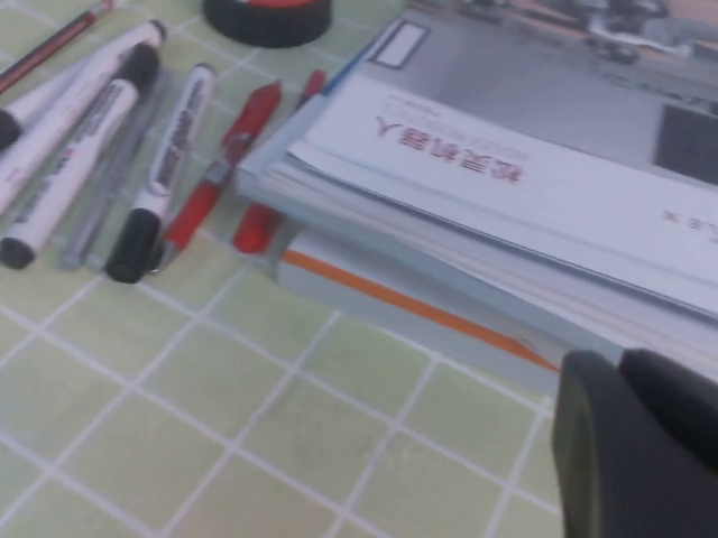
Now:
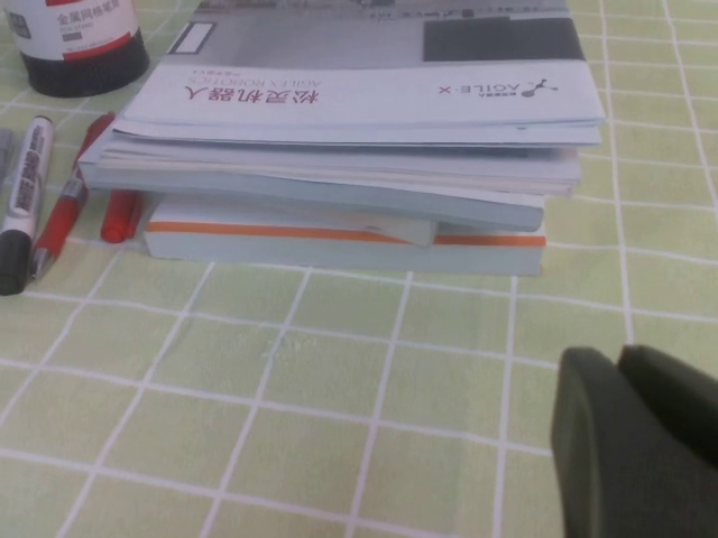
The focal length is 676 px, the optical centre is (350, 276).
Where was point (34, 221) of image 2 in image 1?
[169, 199]
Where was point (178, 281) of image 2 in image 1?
[297, 324]
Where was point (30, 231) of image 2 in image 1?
[163, 212]
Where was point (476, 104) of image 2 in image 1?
[704, 253]
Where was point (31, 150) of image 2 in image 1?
[187, 110]
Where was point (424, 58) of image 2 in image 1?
[654, 160]
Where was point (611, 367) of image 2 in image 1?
on the gripper
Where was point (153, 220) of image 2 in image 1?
[291, 247]
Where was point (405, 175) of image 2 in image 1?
[592, 315]
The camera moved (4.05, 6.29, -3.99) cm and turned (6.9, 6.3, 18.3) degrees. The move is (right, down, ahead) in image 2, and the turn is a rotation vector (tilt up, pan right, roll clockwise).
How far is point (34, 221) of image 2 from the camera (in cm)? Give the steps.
In image 1: (169, 199)
Lens distortion: small
With the camera's turn undone = (169, 199) rotated by (-6.9, -6.3, -18.3) degrees = (85, 353)
Shift in y = 353 - 221 = 132 px
Pixels from centre = 353 - 276 = 77 px
Depth = (focal length * move down - pixels from centre * move ahead) / shift = (676 * 6.29 - 77 * (-3.99)) / 132 = (4252.04 - (-307.23)) / 132 = 4559.27 / 132 = 34.5 cm
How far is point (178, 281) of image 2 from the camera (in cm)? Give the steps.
In image 1: (297, 324)
Lens distortion: small
With the camera's turn undone = (297, 324) rotated by (-6.9, -6.3, -18.3) degrees = (252, 434)
Shift in y = 434 - 281 = 153 px
Pixels from centre = 434 - 276 = 158 px
Depth = (focal length * move down - pixels from centre * move ahead) / shift = (676 * 6.29 - 158 * (-3.99)) / 153 = (4252.04 - (-630.42)) / 153 = 4882.46 / 153 = 31.9 cm
